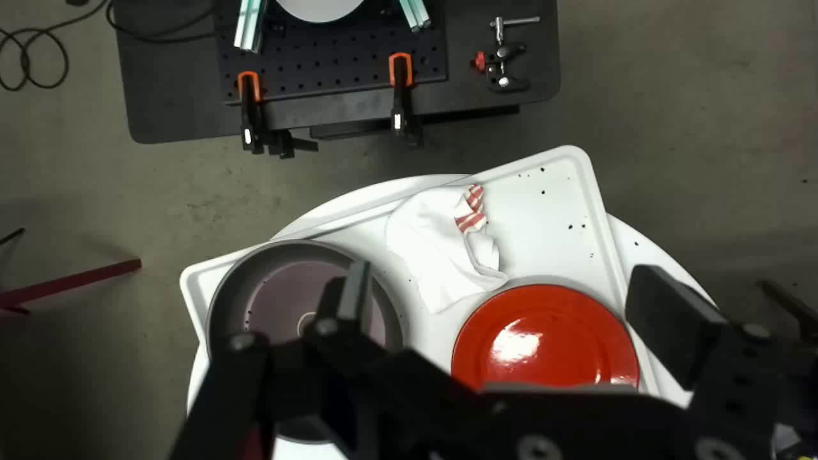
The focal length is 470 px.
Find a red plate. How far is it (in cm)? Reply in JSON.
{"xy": [544, 337], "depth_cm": 67.3}
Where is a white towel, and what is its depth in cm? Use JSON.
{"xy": [444, 246], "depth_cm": 64.9}
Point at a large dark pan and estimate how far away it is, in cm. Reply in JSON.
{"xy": [271, 286], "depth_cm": 76.2}
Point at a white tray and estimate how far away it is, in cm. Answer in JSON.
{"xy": [558, 254], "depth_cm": 67.2}
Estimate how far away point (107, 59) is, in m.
1.62
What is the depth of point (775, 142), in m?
1.30
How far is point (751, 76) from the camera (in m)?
1.30
